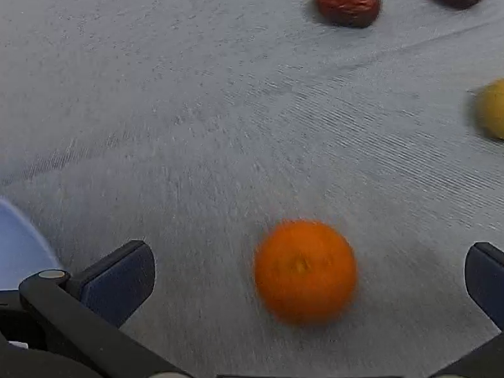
Prompt: What's the distance to the grey cloth located at (197, 86) from the camera position? [metres]
Response: 0.224 metres

Prompt: Point to the small orange, then give the depth in metres.
Response: (306, 271), 0.156 metres

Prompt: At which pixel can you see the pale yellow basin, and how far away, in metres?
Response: pale yellow basin not visible

